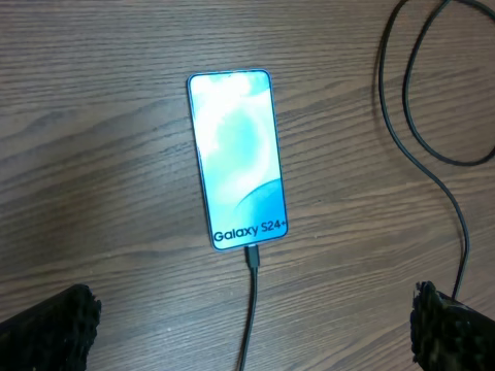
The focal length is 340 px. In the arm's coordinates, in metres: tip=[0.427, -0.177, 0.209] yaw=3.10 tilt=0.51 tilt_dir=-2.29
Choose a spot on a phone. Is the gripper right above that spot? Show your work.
Phone: pixel (231, 99)
Going straight down, the gripper lands at: (176, 207)
Offset right in the image ≈ 0.047 m
Offset up in the image ≈ 0.096 m
Image right, in the arm's axes = (cos(yaw), sin(yaw)) = (cos(3.10), sin(3.10)) = (-0.999, 0.042)
Image up, in the arm's axes = (-sin(yaw), cos(yaw)) = (-0.042, -0.999)
Move = offset right × image right + offset up × image up = 0.047 × (-0.999, 0.042) + 0.096 × (-0.042, -0.999) = (-0.051, -0.094) m
New position = tip + move = (0.427, -0.177) + (-0.051, -0.094) = (0.376, -0.271) m
Length of the move = √((-0.051)² + (-0.094)²) = 0.107 m
Lined up (within 0.02 m)? 0.107 ≥ 0.02, so no
